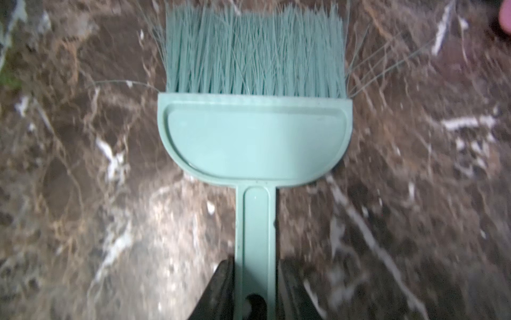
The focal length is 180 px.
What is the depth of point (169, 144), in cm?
10.9
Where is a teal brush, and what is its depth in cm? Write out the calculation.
Location: (256, 112)
Edges: (178, 164), (341, 157)
Size in pixels = sqrt((341 - 178)**2 + (164 - 157)**2) = 163 px
Real size ~ 10.1 cm
Distance from the camera = focal length * real size / size in pixels = 180 * 10.1 / 163 = 11.2 cm
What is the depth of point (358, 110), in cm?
12.3
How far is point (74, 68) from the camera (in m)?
0.12
